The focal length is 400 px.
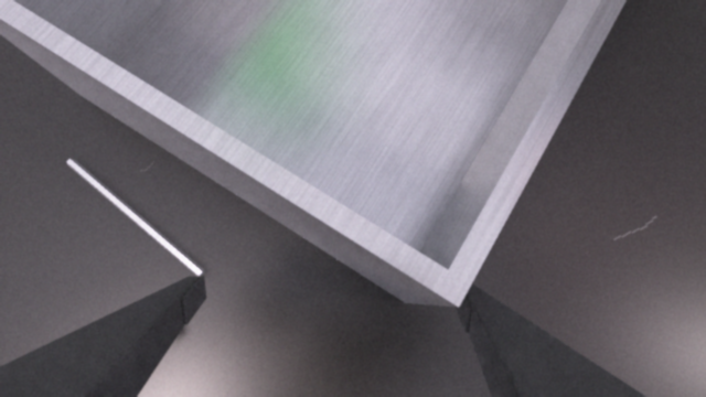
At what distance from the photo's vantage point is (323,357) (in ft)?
0.53

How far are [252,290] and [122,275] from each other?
54mm

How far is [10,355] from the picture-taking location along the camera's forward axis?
0.16 metres

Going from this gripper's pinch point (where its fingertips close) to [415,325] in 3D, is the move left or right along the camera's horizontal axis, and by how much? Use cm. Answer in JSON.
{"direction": "right", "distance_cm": 3.3}

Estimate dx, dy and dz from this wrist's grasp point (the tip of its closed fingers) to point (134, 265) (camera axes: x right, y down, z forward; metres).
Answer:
(-0.084, 0.000, 0.045)

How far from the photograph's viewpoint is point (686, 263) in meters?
0.17

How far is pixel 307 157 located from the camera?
0.585 ft

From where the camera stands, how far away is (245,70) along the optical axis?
0.617ft

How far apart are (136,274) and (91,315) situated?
0.02 meters

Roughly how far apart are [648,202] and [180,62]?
0.22 meters

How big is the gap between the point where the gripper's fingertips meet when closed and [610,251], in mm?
128

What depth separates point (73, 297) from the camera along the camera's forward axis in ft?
0.54

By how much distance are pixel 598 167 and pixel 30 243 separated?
0.817 ft

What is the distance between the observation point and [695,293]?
16.9cm

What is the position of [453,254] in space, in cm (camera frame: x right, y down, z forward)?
(2.3, 1.3, 9.4)

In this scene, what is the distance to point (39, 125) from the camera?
183mm

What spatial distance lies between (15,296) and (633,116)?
28.1cm

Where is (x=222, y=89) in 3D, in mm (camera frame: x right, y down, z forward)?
(-60, -50, 185)

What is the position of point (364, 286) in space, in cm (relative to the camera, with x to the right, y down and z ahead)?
(0.5, 3.6, 16.8)

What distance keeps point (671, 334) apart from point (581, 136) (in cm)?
9.0

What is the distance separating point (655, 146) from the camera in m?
0.18
